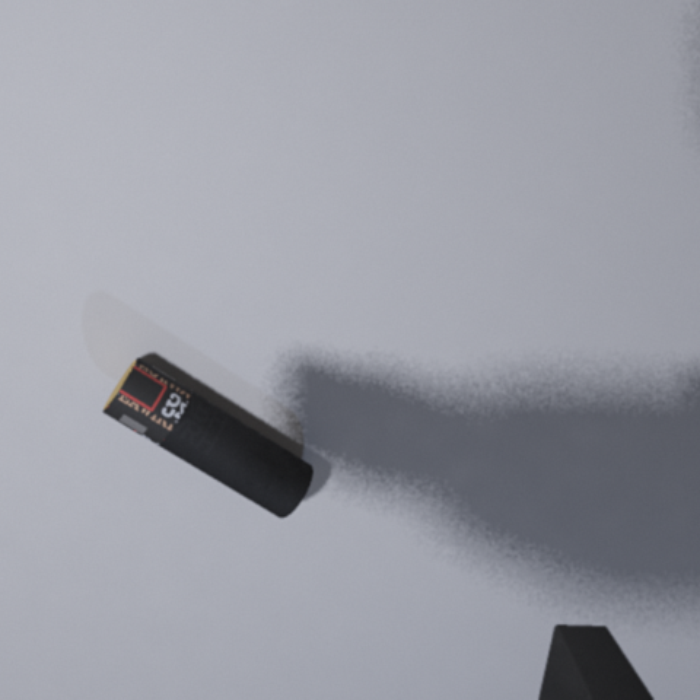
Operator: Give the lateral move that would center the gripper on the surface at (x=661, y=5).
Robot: right by 111 millimetres
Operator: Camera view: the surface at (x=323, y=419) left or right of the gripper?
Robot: right
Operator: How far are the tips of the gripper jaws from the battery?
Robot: 129 millimetres
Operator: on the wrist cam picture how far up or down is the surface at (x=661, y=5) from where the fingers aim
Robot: up by 89 millimetres
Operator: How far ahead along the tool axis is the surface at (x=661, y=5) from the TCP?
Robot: 141 millimetres
